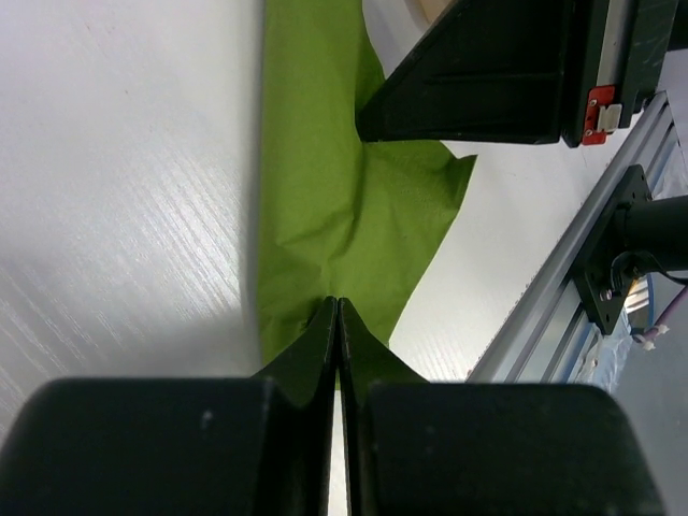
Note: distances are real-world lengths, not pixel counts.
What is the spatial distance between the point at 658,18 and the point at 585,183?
0.845ft

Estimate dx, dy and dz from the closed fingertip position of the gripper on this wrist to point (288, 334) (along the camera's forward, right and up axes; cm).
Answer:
(0.0, -1.7, -0.8)

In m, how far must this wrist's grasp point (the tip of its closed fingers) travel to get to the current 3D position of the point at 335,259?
0.03

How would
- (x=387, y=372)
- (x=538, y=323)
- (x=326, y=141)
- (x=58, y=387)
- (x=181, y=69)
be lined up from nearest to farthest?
(x=58, y=387), (x=387, y=372), (x=181, y=69), (x=326, y=141), (x=538, y=323)

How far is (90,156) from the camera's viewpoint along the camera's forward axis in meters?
0.12

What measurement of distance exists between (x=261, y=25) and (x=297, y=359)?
0.446 ft

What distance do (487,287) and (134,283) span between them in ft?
0.62

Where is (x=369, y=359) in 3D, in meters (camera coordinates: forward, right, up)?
(0.094, 0.005, -0.022)

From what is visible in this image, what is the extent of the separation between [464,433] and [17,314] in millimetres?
120

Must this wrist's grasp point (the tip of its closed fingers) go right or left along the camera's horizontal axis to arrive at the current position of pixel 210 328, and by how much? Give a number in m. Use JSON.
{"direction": "left", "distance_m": 0.041}

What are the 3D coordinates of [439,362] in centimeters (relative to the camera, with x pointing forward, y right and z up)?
(21.3, 4.8, -5.2)

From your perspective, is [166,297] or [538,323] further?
[538,323]

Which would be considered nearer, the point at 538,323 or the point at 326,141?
the point at 326,141

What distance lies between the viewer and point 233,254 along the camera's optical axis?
14.8 cm

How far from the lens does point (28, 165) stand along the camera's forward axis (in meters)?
0.11

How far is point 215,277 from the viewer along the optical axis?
143 mm

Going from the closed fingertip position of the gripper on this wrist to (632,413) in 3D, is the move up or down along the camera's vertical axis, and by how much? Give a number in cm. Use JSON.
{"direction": "down", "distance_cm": 11.8}

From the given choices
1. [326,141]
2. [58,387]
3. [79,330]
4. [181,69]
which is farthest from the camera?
[326,141]

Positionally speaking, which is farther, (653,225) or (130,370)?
(653,225)

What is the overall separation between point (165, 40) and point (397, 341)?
15.0 cm

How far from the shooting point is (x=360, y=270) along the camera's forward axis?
0.18 meters

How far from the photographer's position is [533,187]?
29.5cm

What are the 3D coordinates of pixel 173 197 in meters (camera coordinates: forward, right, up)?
(0.136, -0.056, 0.020)

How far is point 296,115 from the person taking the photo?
0.526 feet

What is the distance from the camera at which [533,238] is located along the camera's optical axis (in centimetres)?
28.9

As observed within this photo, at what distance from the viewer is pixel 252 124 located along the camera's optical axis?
0.16 m

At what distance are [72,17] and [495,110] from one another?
14.5cm
